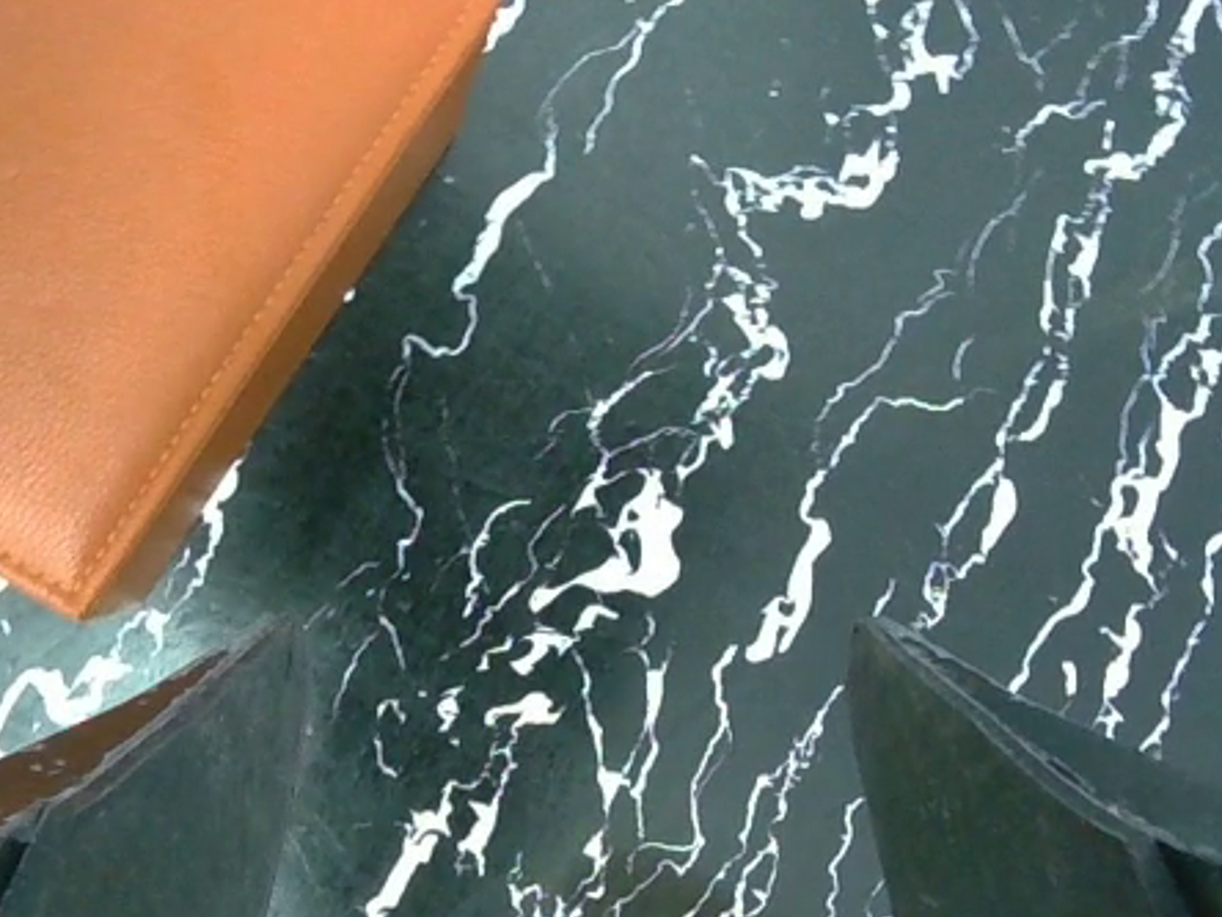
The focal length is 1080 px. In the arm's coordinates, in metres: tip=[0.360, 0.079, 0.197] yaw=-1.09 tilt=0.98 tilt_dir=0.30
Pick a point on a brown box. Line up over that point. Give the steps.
Brown box: pixel (70, 117)
Spot straight below the gripper: (428, 619)
Error right in the image ≈ -0.085 m
Error up in the image ≈ 0.107 m
Image right, in the arm's axes = (cos(yaw), sin(yaw)) = (cos(-1.09), sin(-1.09)) = (0.462, -0.887)
Image up, in the arm's axes = (-sin(yaw), cos(yaw)) = (0.887, 0.462)
Move = error right × image right + error up × image up = -0.085 × (0.462, -0.887) + 0.107 × (0.887, 0.462) = (0.056, 0.125) m
Target = tip + move = (0.360, 0.079) + (0.056, 0.125) = (0.416, 0.204) m
Length of the move = √(0.056² + 0.125²) = 0.137 m
Lined up before moving (within 0.02 m)? 0.137 ≥ 0.02, so no
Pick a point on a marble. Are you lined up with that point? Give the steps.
Marble: pixel (934, 227)
Spot straight below the gripper: (428, 619)
Error right in the image ≈ 0.175 m
Error up in the image ≈ 0.134 m
Image right, in the arm's axes = (cos(yaw), sin(yaw)) = (cos(-1.09), sin(-1.09)) = (0.462, -0.887)
Image up, in the arm's axes = (-sin(yaw), cos(yaw)) = (0.887, 0.462)
Move = error right × image right + error up × image up = 0.175 × (0.462, -0.887) + 0.134 × (0.887, 0.462) = (0.200, -0.093) m
Target = tip + move = (0.360, 0.079) + (0.200, -0.093) = (0.560, -0.014) m
Length of the move = √(0.200² + (-0.093)²) = 0.221 m
Lined up (within 0.02 m)? 0.221 ≥ 0.02, so no
